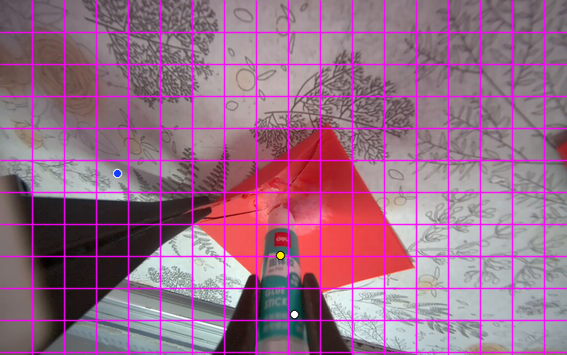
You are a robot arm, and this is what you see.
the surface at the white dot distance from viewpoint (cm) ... 7.0
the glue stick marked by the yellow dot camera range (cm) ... 8.8
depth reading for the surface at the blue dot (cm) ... 12.5
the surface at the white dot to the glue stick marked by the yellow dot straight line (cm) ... 2.2
